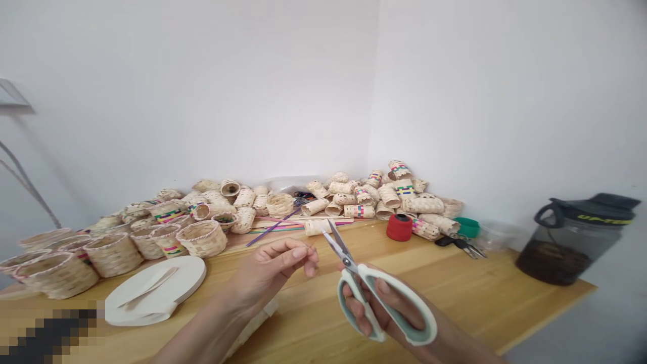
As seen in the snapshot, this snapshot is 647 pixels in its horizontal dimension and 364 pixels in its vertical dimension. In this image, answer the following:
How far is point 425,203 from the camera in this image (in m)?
0.508

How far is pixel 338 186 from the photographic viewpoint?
2.265 feet

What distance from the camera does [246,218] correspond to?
54.6 centimetres

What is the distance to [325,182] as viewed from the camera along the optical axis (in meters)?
0.859

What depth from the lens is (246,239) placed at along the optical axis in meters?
0.516

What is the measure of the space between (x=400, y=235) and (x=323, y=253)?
23.7 cm

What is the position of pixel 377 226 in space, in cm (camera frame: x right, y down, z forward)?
(19.8, 20.2, 56.2)

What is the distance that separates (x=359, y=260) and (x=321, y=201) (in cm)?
31.7

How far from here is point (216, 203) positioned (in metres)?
0.590

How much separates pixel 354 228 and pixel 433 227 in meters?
0.232

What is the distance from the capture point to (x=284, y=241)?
0.210m

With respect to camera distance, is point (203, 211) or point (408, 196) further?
point (408, 196)

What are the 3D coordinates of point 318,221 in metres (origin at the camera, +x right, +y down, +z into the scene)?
(-0.010, 0.164, 0.511)

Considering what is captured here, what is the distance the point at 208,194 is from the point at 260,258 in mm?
544

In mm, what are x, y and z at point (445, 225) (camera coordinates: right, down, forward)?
(368, 166, 474)

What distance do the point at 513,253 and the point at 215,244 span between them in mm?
766

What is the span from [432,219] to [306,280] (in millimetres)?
438

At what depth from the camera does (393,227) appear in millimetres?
477

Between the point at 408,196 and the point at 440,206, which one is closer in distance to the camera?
the point at 440,206

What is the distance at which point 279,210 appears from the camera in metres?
0.581
